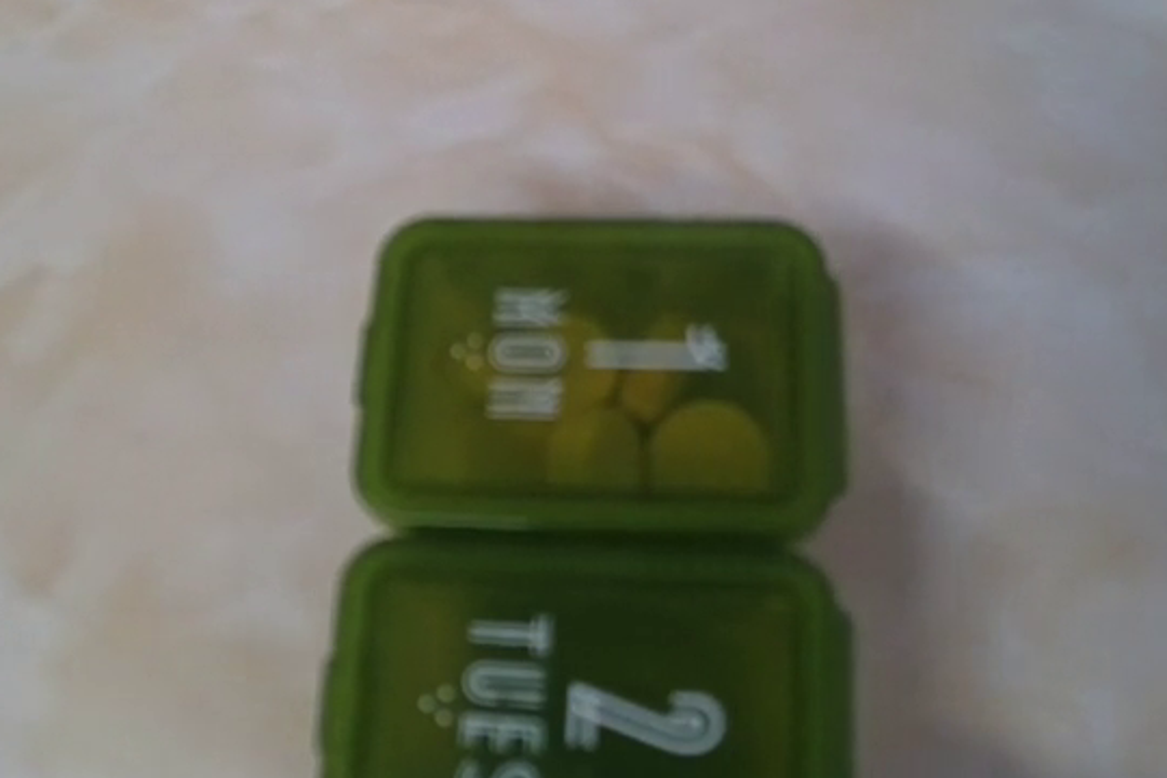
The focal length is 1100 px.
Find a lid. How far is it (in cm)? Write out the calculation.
Position in the image: (569, 374)
Endpoints: (363, 371), (838, 380)
Apparent size = sqrt((838 - 363)^2 + (380 - 371)^2) = 475 px
Physical size: about 4.2 cm
Depth = focal length * physical size / apparent size = 1100 * 4.2 / 475 = 9.7 cm
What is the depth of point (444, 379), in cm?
9.5
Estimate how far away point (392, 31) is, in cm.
13.7
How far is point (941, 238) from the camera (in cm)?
12.3
